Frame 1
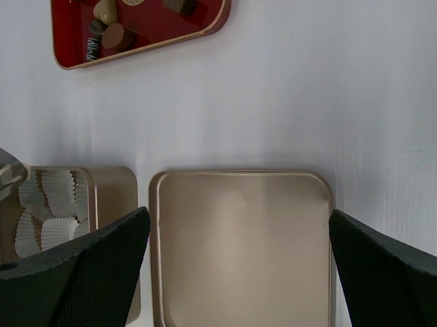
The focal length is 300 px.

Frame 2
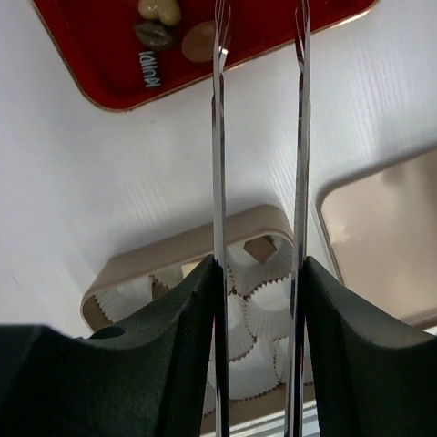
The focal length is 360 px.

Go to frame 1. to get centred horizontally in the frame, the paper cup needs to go right.
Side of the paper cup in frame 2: left.
